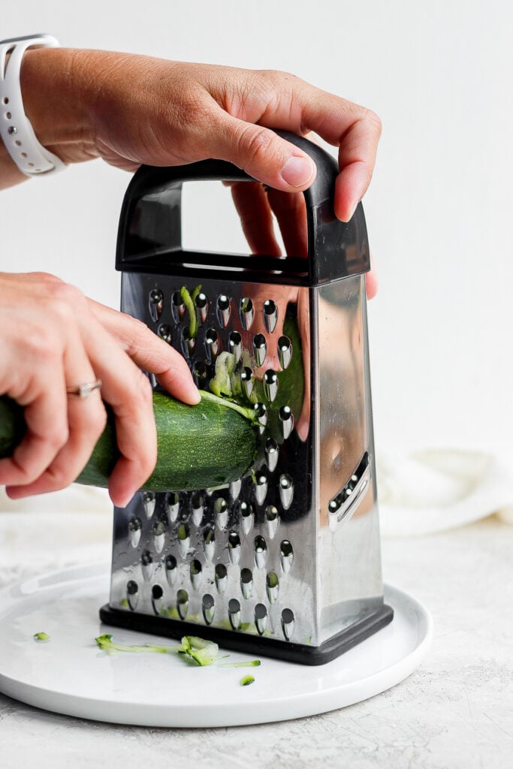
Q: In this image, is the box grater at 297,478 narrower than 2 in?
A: No.
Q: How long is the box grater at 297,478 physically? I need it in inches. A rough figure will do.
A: 9 in.
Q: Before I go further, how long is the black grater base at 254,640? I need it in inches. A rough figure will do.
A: 5 in.
